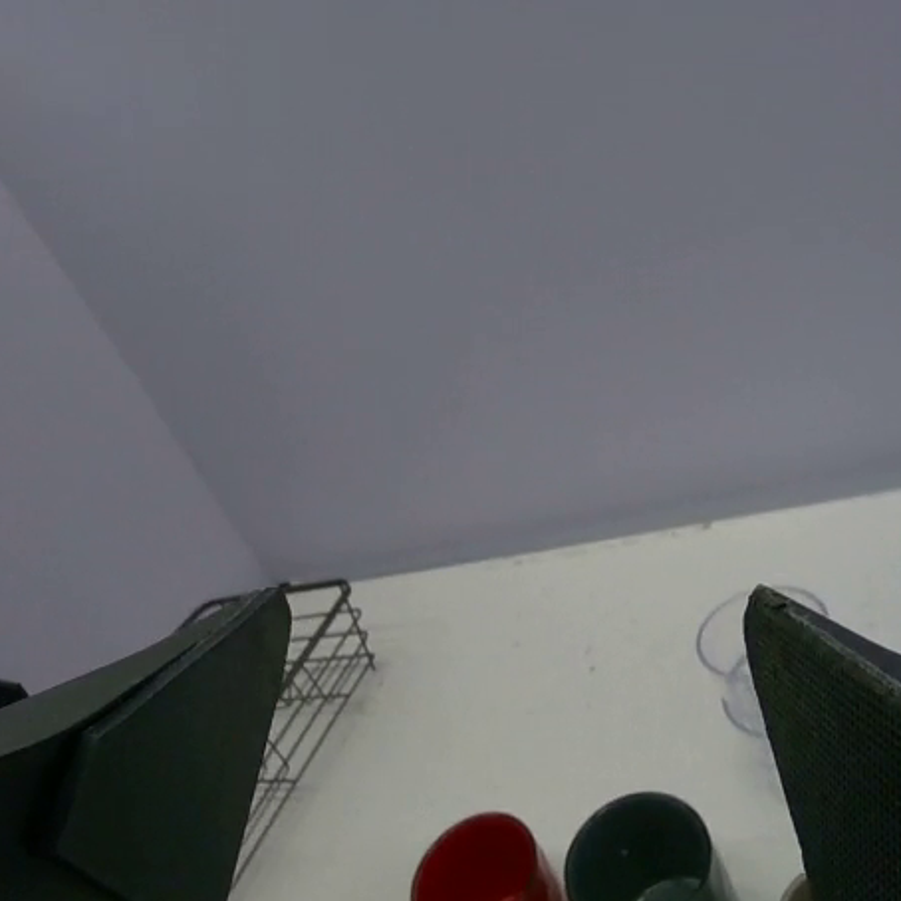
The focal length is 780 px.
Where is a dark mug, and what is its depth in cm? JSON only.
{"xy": [645, 878], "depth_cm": 47.7}
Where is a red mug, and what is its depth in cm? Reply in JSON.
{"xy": [487, 894], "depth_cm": 54.0}
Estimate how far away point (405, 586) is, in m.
1.016
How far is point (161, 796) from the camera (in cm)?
10.2
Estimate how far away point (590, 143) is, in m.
0.694
